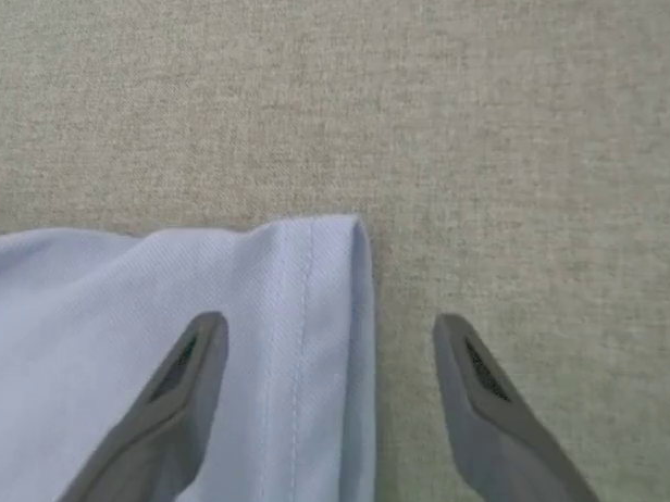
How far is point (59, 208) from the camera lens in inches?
6.97

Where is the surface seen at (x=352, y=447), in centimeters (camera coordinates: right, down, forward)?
(0.4, 4.5, 12.2)

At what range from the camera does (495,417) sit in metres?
0.082

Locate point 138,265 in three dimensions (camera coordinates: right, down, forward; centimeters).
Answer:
(-5.1, 0.4, 13.7)

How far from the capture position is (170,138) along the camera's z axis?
6.93 inches

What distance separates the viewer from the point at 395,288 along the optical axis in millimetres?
142

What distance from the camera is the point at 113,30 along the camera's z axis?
7.90 inches

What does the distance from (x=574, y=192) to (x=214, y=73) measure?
0.119m

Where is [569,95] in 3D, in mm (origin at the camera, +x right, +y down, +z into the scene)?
(64, -43, 149)

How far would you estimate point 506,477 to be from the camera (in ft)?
0.242

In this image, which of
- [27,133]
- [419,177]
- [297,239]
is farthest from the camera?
[27,133]

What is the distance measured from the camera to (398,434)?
0.433ft

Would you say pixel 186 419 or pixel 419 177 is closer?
pixel 186 419

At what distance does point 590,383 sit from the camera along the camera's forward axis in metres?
0.125

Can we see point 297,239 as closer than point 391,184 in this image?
Yes

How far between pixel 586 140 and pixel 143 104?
14.0 centimetres

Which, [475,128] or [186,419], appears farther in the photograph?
[475,128]

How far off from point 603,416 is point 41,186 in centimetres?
18.3

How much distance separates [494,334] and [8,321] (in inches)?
5.05

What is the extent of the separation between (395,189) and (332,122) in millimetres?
31

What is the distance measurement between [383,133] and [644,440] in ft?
0.336

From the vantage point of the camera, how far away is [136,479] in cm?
7.1

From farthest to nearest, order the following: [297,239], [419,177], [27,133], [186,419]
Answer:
[27,133] → [419,177] → [297,239] → [186,419]
